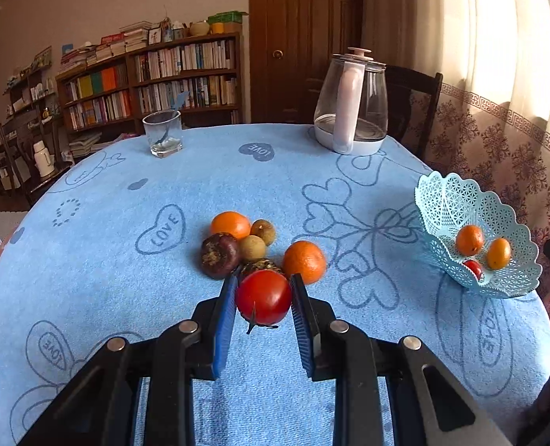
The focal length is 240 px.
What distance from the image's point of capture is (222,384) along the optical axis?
146 mm

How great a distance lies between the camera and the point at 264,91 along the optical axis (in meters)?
1.64

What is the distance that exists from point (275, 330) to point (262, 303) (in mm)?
96

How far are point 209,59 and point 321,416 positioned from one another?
1778 millimetres

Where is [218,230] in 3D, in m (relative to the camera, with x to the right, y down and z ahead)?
(-0.056, 0.008, 0.237)

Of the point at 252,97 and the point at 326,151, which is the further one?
the point at 252,97

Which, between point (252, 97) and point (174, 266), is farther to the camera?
point (252, 97)

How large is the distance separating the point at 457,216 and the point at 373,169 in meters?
0.16

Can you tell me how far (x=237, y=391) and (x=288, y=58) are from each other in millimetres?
1886

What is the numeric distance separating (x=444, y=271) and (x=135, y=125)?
2.01m

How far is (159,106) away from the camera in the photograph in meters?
1.50

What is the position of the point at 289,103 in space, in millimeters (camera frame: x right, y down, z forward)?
(119, -912, 1700)

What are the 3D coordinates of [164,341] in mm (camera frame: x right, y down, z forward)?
(-34, 37, 63)

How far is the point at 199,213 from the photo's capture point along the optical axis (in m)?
0.29

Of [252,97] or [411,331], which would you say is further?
[252,97]

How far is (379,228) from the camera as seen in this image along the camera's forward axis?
10.96 inches

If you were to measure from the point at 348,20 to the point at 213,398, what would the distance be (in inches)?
81.38

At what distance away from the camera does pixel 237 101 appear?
152.0cm

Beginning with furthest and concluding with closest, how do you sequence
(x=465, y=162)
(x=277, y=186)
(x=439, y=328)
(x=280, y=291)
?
(x=465, y=162) > (x=277, y=186) > (x=439, y=328) > (x=280, y=291)

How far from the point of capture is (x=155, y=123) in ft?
1.20

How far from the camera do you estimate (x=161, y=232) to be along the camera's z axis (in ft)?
0.85

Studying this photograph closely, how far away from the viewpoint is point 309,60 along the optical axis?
148.8cm

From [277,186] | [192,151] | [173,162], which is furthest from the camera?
[192,151]
